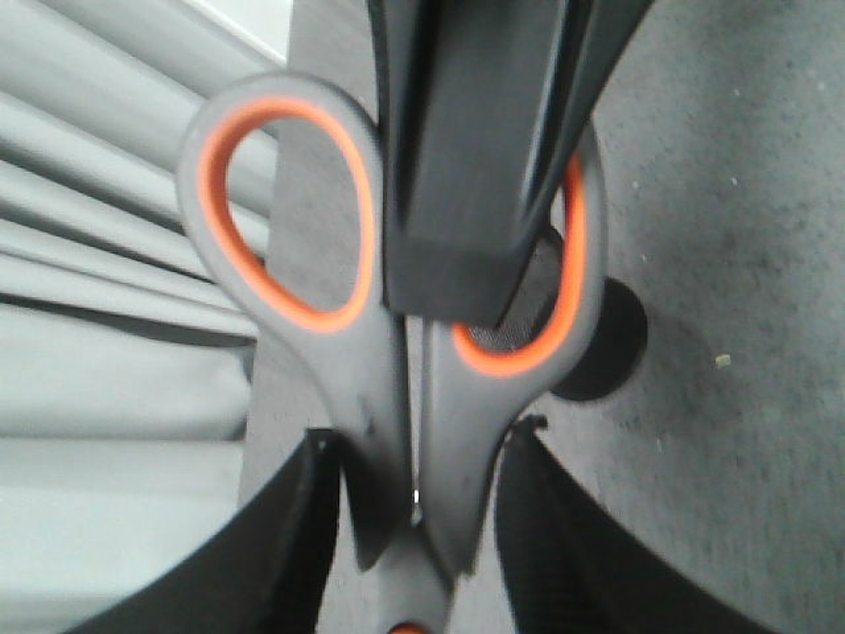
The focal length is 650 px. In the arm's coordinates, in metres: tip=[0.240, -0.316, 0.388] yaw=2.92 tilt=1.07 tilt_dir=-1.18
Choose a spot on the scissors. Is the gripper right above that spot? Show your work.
Scissors: at (417, 531)
Where the gripper would land: (421, 475)
Error right in the picture ≈ -0.005 m
Error up in the picture ≈ -0.008 m
Picture right, in the arm's axes = (cos(yaw), sin(yaw)) = (cos(2.92), sin(2.92)) = (-0.976, 0.220)
Picture up, in the arm's axes = (-sin(yaw), cos(yaw)) = (-0.220, -0.976)
Move = error right · picture right + error up · picture up = -0.005 · (-0.976, 0.220) + (-0.008) · (-0.220, -0.976) = (0.007, 0.007) m
New position = tip + move = (0.240, -0.316) + (0.007, 0.007) = (0.247, -0.309) m
Distance to move = √(0.007² + 0.007²) = 0.010 m
Lined up (within 0.02 m)? 0.010 < 0.02, so yes
